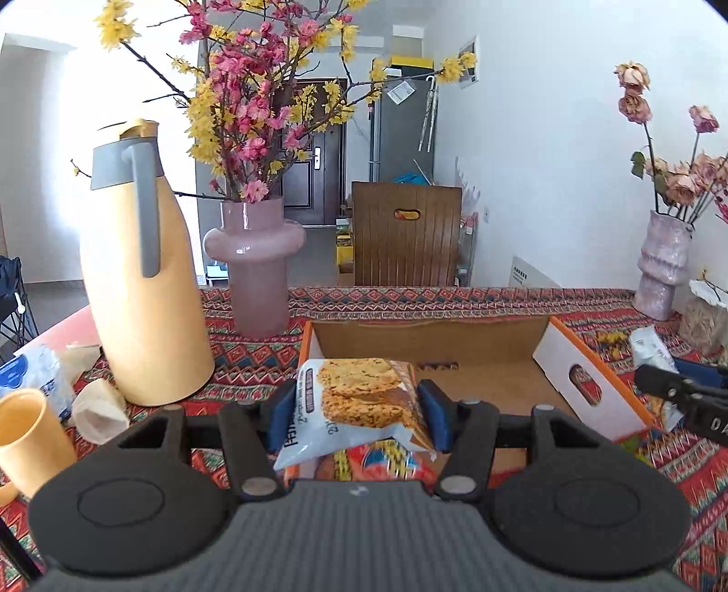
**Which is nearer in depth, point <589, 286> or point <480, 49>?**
point <589, 286>

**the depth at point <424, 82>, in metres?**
2.540

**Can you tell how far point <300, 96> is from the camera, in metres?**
0.429

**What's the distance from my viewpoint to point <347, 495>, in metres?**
0.057

